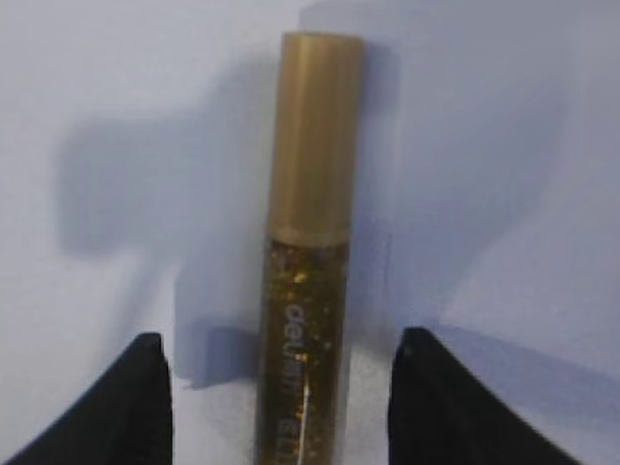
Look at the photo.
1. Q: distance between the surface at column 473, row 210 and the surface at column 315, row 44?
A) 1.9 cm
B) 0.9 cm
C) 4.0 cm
C
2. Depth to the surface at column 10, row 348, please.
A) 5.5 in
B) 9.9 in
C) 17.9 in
A
